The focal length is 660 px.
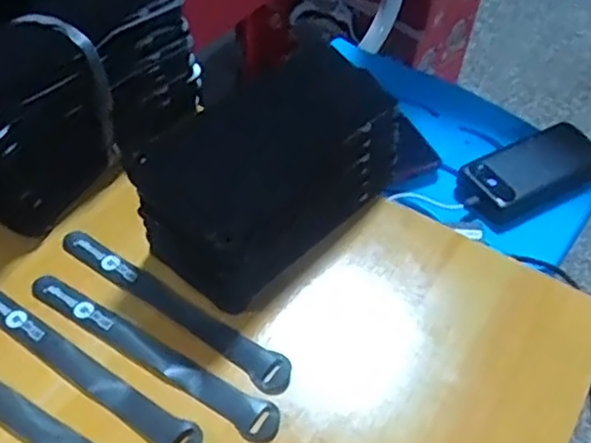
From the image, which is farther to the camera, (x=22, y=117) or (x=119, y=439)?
(x=22, y=117)

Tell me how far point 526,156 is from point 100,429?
52.9cm

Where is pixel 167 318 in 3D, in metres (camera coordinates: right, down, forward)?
(-0.089, 0.068, 0.468)

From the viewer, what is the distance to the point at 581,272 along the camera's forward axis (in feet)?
4.22

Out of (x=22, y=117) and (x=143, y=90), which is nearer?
(x=22, y=117)

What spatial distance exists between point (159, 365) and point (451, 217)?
0.35 metres

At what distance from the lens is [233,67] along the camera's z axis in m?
1.25

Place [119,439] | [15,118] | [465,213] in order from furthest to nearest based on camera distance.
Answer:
1. [465,213]
2. [15,118]
3. [119,439]

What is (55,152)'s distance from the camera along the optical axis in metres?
0.51

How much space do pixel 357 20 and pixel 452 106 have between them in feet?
2.02

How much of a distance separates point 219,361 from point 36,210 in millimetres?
181

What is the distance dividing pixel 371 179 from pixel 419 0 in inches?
28.12

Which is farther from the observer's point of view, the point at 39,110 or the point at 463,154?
the point at 463,154

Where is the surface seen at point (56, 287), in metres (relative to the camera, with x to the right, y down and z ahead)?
(-0.171, 0.048, 0.487)

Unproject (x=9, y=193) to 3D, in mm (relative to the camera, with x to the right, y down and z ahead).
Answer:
(-209, -20, 505)

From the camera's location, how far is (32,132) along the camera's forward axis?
1.605ft

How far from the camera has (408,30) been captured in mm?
1248

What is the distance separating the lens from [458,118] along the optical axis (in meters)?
0.81

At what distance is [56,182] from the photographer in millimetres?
508

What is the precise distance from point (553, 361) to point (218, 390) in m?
0.27

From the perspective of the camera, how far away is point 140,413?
0.42m

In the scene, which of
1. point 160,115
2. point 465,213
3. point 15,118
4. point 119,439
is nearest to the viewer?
point 119,439

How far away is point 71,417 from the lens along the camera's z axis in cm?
42.1
